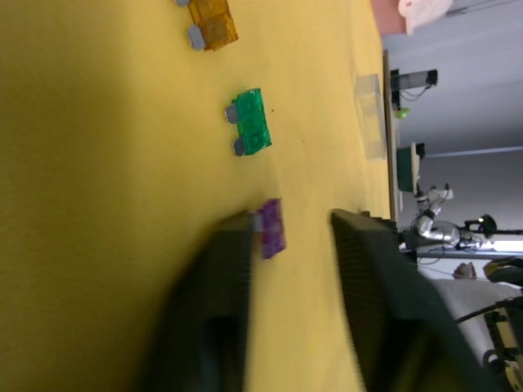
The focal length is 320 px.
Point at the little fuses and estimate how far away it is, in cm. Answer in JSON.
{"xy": [251, 122], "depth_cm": 10.1}
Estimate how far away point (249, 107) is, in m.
0.100
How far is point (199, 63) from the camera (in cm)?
8.3
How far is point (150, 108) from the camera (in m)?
0.066
